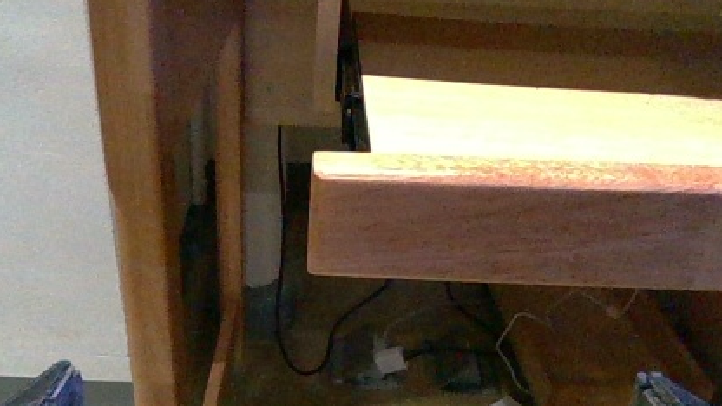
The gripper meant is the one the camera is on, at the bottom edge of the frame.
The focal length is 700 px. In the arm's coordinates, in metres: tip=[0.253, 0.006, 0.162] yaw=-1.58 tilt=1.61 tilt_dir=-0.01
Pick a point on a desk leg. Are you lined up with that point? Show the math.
Desk leg: pixel (162, 28)
Going straight down, the gripper lands: below the image
Offset right in the image ≈ -0.090 m
Offset up in the image ≈ 0.366 m
Image right, in the arm's axes = (cos(yaw), sin(yaw)) = (cos(-1.58), sin(-1.58)) = (-0.009, -1.000)
Image up, in the arm's axes = (-sin(yaw), cos(yaw)) = (1.000, -0.009)
Move = offset right * image right + offset up * image up = -0.090 * (-0.009, -1.000) + 0.366 * (1.000, -0.009) = (0.367, 0.087) m
Target = tip + move = (0.253, 0.006) + (0.367, 0.087) = (0.620, 0.093) m
Length of the move = sqrt(0.367^2 + 0.087^2) = 0.377 m
Lined up (within 0.02 m)? 0.377 >= 0.02, so no
